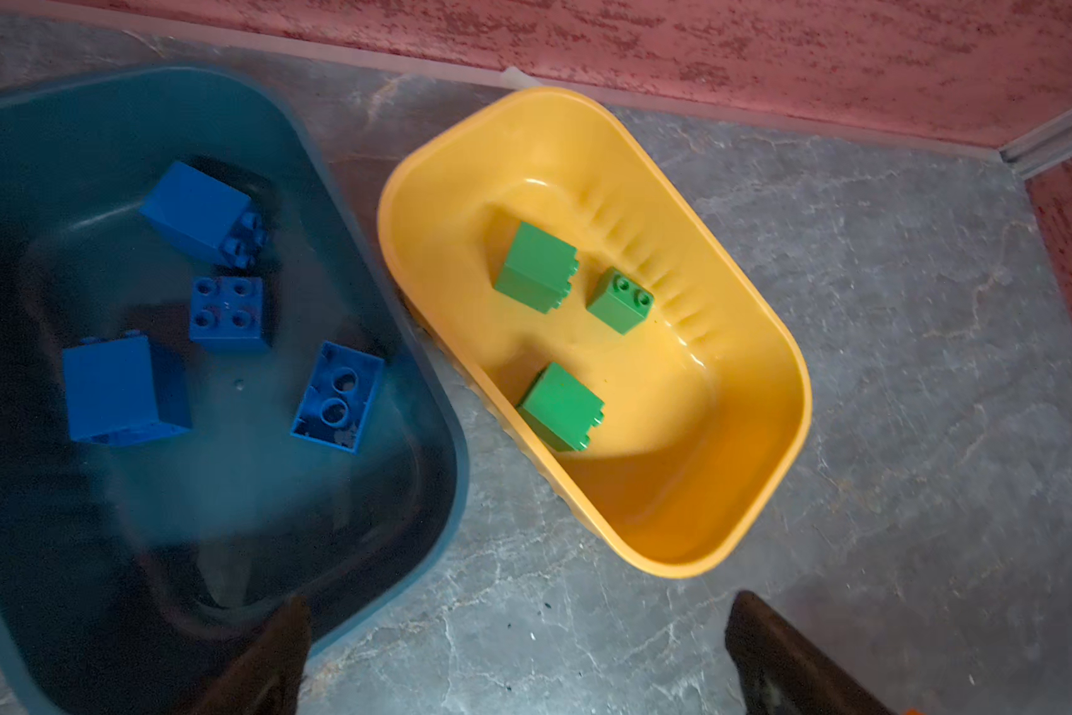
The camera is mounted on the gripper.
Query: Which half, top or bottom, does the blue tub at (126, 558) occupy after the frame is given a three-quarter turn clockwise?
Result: bottom
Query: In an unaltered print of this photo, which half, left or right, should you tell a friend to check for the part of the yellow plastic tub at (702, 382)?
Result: right
